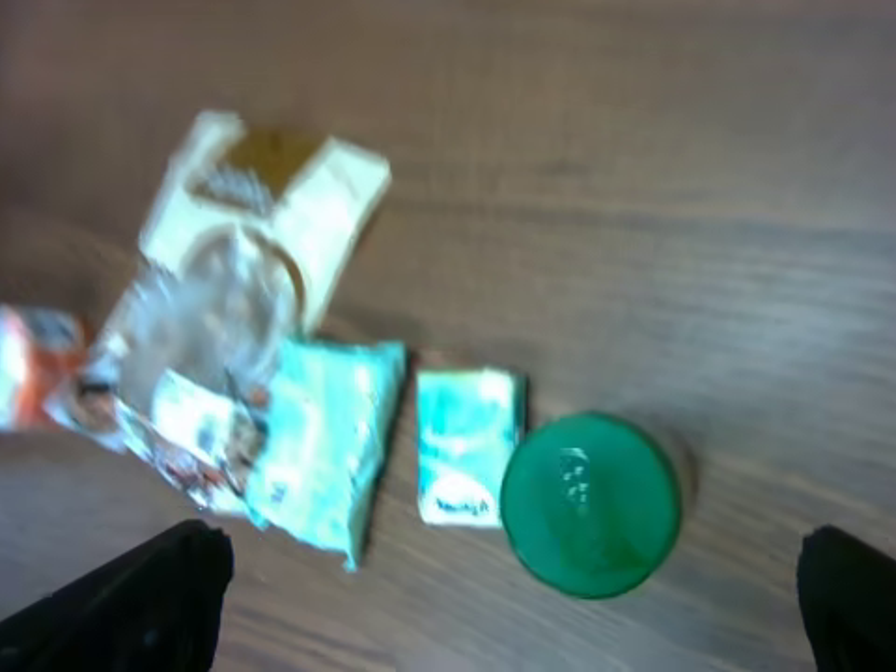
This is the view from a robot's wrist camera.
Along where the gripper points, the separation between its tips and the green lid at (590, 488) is 10.3cm.
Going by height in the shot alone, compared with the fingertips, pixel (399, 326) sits higher.
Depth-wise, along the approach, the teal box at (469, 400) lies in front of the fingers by 18.5cm.
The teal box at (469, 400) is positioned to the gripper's left.
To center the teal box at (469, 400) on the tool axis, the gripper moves 2.8cm left and 8.2cm down.
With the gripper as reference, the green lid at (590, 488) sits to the right.
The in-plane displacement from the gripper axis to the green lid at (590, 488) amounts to 2.3cm right and 7.0cm down.
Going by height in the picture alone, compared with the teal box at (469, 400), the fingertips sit lower.
